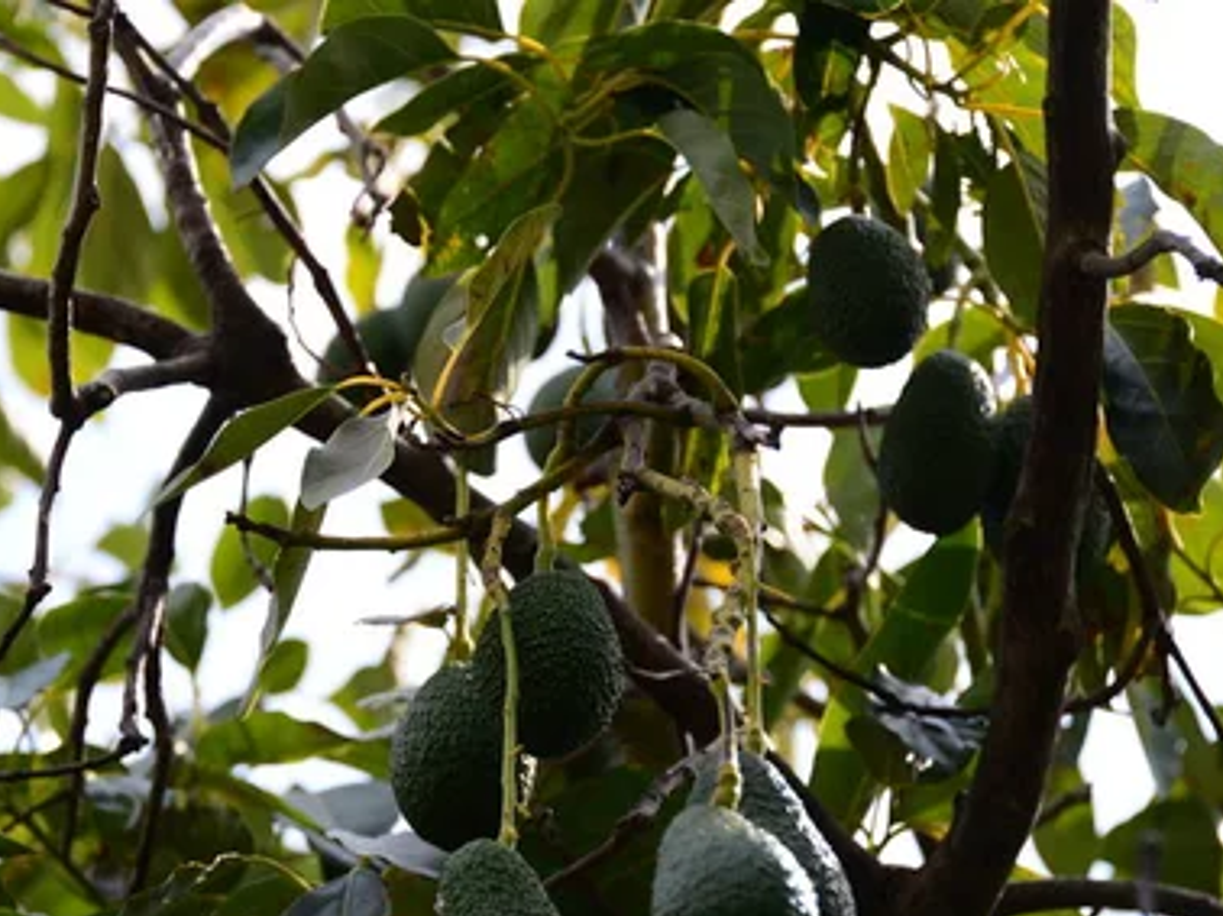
- Quick check: the drooping leaf @ 1163,402 wider than 0.09 metres?
- no
- Between the avocado cluster @ 473,707 and the thin twig @ 1208,273, how far is it? No need to be exact.
- My estimate is 0.3 metres.
- Distance, the drooping leaf @ 1163,402 to the green leaf @ 331,82? No need to be exact.
- That's roughly 0.4 metres.
